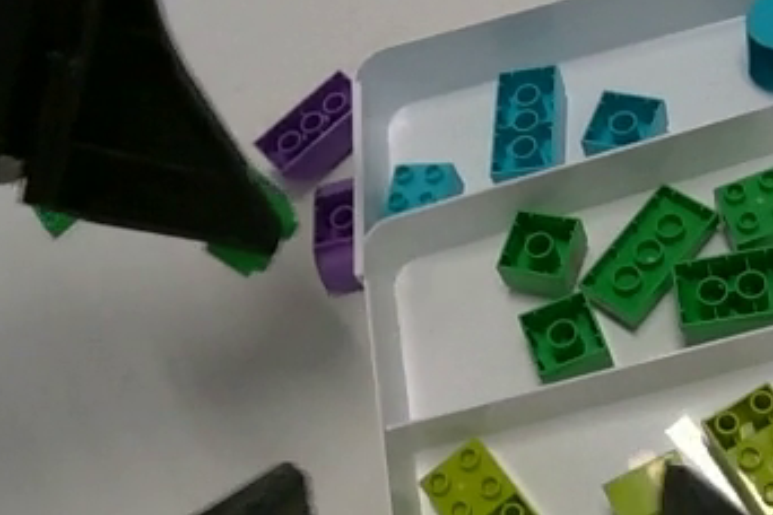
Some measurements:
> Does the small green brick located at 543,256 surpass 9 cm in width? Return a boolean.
false
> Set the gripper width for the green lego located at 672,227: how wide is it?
I'd estimate 3.0 cm.
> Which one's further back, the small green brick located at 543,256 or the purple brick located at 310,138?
My answer is the purple brick.
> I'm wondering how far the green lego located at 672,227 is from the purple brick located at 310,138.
Roughly 20.7 cm.
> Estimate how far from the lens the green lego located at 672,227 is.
40.4 cm from the camera.
